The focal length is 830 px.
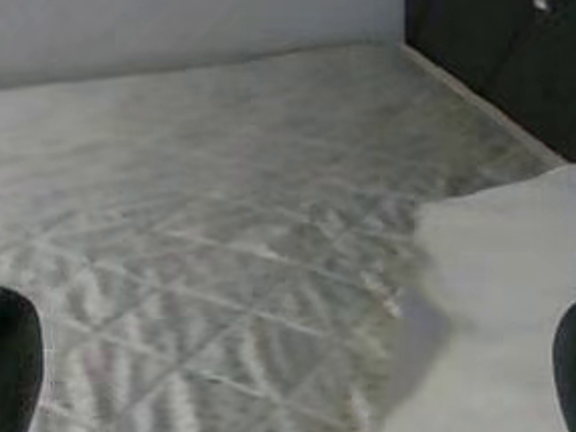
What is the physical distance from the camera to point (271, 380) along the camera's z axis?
64.5 cm

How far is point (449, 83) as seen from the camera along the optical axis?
47.49 inches

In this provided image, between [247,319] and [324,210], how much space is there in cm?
21.0

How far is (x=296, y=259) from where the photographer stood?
2.635 ft

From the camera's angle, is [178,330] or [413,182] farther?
[413,182]

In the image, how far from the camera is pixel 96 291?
76.3 centimetres

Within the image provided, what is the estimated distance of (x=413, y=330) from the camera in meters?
0.518

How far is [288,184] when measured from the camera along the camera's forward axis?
94.6 centimetres

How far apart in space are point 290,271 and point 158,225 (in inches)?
6.70

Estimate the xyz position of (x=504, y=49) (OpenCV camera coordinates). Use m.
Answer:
(0.273, -0.209, 1.076)

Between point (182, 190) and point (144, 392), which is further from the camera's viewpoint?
point (182, 190)

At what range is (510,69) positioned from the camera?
41.94 inches

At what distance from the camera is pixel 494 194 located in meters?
0.653

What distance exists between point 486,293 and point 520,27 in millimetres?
611

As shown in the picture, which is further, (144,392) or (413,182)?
(413,182)

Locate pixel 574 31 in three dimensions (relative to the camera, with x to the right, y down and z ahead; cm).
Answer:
(31.0, -19.9, 92.6)

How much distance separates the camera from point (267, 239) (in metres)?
0.840

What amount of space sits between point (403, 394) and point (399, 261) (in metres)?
0.344

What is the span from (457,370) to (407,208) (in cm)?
45.1

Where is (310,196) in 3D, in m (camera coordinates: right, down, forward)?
(0.024, -0.019, 0.919)

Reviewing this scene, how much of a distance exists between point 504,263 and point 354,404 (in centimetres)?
16.1
